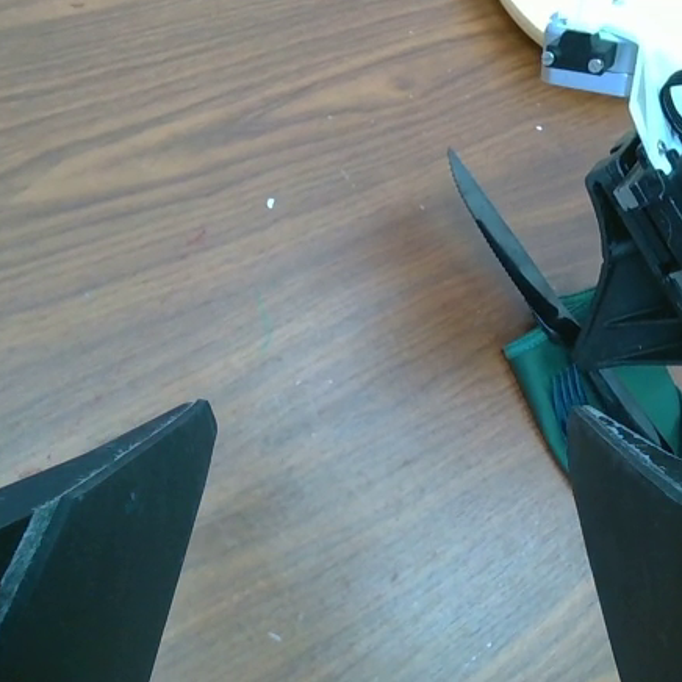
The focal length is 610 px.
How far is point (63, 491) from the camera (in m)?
0.089
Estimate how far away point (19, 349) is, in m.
0.276
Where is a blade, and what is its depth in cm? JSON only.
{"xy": [552, 313], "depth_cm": 33.5}
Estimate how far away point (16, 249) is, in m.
0.288
